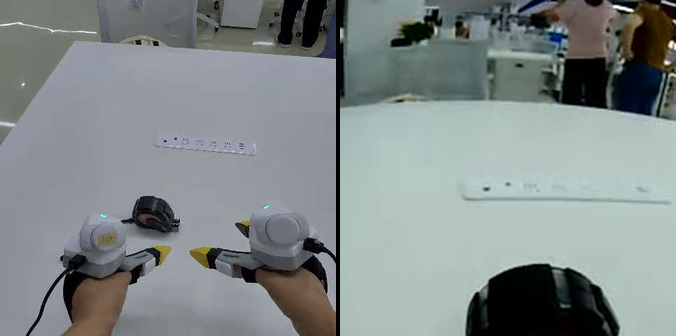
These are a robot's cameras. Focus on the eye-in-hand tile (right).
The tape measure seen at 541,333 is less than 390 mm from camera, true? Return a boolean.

true

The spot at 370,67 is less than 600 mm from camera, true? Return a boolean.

false

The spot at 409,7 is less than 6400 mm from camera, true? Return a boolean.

true

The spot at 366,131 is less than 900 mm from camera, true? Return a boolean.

true

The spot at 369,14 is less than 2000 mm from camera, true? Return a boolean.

false

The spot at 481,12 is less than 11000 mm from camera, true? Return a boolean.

true

